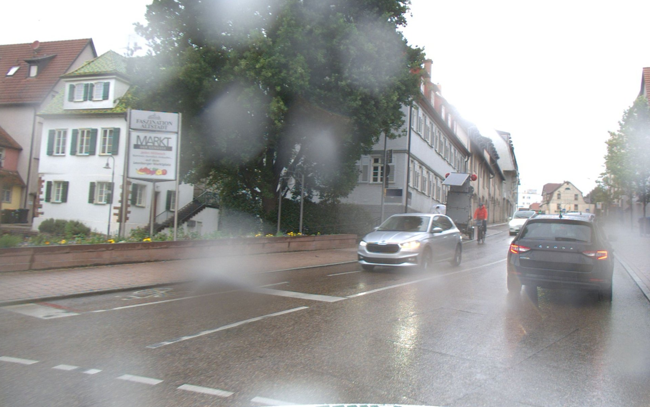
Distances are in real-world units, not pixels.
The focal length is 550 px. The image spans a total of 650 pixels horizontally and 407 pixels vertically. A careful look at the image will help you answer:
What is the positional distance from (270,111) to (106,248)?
7968mm

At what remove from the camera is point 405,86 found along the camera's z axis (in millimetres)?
22492

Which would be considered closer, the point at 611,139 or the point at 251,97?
the point at 251,97

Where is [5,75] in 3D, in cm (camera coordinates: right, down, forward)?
(-2802, -1069, 4846)

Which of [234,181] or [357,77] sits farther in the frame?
[234,181]

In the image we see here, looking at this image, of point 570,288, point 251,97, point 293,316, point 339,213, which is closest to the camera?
point 293,316

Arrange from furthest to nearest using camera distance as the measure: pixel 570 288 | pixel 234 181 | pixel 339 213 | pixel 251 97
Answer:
pixel 339 213, pixel 234 181, pixel 251 97, pixel 570 288

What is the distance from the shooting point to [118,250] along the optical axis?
13005 mm

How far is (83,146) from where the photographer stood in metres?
36.2

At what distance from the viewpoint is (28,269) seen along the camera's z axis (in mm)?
11338

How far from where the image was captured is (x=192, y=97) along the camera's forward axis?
20.2 m

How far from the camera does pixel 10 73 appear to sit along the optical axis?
48.3m

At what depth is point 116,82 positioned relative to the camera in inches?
1405

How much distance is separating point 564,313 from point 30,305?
834 cm

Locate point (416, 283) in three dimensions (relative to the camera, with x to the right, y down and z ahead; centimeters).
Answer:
(186, 155, 1113)

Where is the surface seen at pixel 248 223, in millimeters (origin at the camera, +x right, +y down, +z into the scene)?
(-3106, 754, 22389)

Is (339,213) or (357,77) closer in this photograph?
(357,77)

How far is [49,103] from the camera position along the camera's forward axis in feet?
147

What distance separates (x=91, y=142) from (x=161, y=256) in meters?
25.2

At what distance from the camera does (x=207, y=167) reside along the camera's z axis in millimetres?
21526

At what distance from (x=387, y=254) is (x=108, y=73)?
2861 centimetres

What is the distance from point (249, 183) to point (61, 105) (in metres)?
21.7

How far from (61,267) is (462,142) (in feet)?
138
